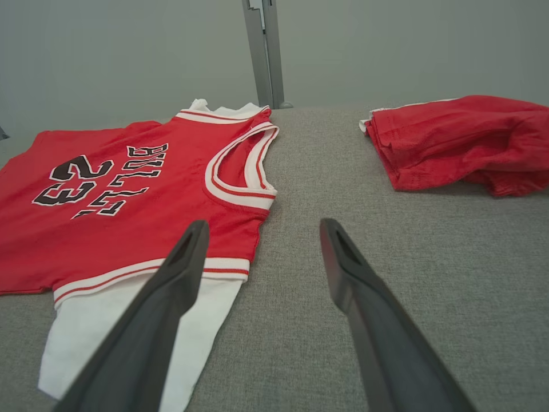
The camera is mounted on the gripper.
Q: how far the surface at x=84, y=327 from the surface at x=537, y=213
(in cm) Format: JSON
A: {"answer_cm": 35.6}
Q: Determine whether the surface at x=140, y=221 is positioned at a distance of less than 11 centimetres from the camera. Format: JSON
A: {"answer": false}
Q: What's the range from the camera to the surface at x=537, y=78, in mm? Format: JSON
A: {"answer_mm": 645}
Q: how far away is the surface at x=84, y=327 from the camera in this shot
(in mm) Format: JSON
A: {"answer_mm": 188}
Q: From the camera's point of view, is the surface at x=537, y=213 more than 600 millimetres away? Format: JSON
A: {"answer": false}
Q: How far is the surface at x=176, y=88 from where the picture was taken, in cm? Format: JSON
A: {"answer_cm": 74.5}
